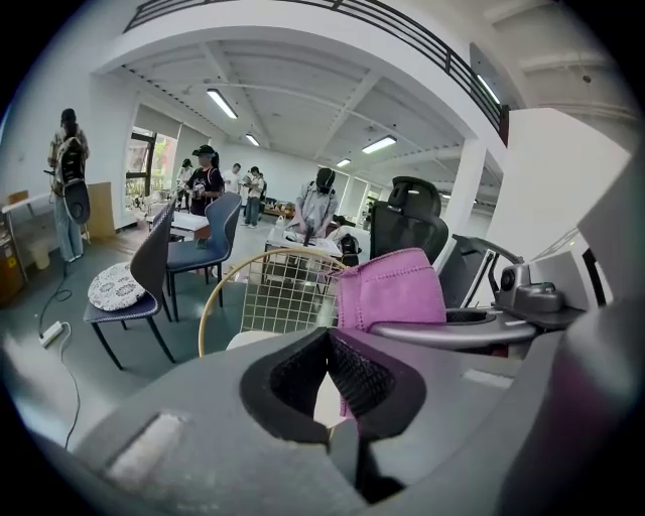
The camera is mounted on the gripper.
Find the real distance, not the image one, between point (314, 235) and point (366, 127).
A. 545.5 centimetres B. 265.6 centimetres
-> B
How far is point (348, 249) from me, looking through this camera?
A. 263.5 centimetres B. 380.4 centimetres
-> A
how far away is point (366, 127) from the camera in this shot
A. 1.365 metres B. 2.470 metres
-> B
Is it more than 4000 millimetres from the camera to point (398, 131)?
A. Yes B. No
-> B
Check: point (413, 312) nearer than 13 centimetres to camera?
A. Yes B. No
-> A
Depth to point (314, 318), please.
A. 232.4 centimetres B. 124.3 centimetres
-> B
